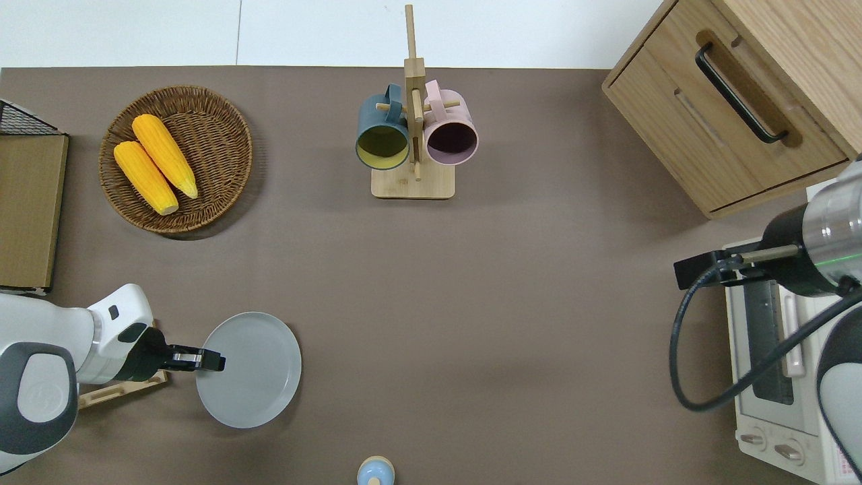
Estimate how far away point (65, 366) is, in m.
0.492
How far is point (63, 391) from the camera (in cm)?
48.1
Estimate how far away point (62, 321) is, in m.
0.526
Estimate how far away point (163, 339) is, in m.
0.637
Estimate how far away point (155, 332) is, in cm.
63.7
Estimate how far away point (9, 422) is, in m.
0.433
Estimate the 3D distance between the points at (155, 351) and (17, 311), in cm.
16.4
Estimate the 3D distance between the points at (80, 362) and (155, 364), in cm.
9.4
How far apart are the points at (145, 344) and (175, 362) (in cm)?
5.0
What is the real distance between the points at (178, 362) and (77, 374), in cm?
12.1
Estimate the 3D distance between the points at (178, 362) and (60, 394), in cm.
16.9
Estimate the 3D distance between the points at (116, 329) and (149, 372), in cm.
9.1
